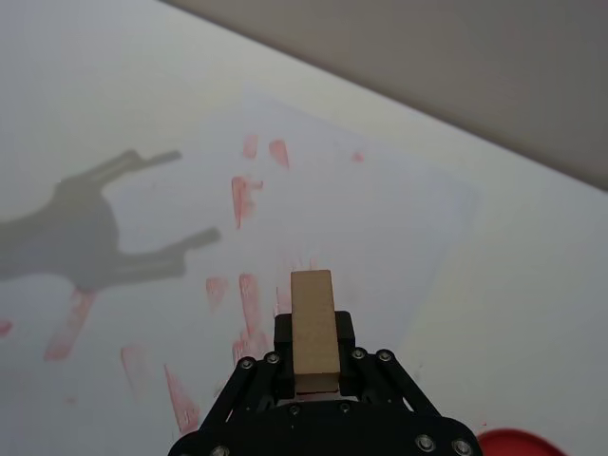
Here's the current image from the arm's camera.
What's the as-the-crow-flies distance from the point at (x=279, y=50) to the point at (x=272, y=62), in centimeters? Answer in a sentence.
The point at (x=279, y=50) and the point at (x=272, y=62) are 6.4 centimeters apart.

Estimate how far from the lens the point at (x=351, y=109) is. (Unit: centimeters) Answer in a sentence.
The estimated depth of the point at (x=351, y=109) from the camera is 32.1 centimeters.

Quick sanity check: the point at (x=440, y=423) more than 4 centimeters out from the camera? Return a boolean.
True

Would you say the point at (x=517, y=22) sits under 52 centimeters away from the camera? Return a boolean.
True

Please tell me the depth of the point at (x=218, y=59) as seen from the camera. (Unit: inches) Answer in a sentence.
In camera coordinates, the point at (x=218, y=59) has a depth of 13.6 inches.

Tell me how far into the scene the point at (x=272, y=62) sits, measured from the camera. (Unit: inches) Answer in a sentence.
From the viewpoint of this photo, the point at (x=272, y=62) is 13.6 inches away.

